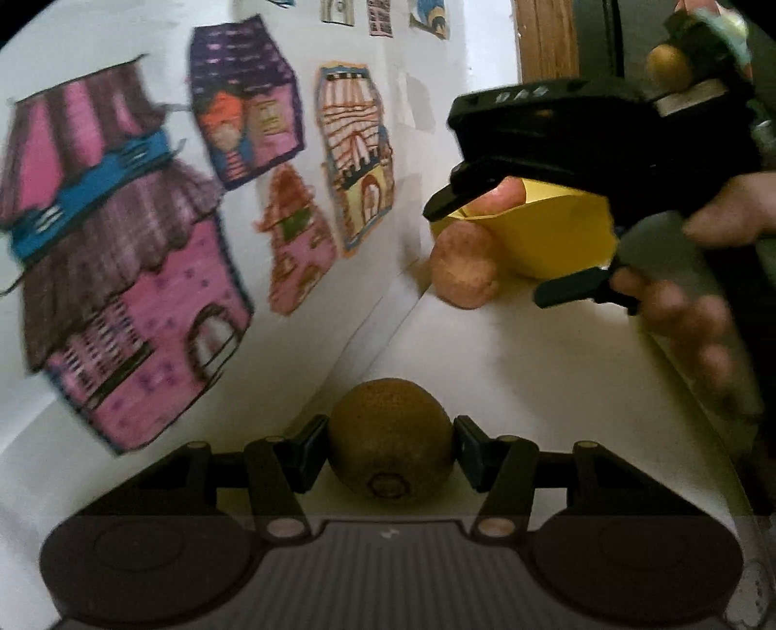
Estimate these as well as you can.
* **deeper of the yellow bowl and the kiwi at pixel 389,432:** the yellow bowl
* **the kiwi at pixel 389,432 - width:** 4.6 cm
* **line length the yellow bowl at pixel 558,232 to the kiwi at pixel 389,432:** 20.1 cm
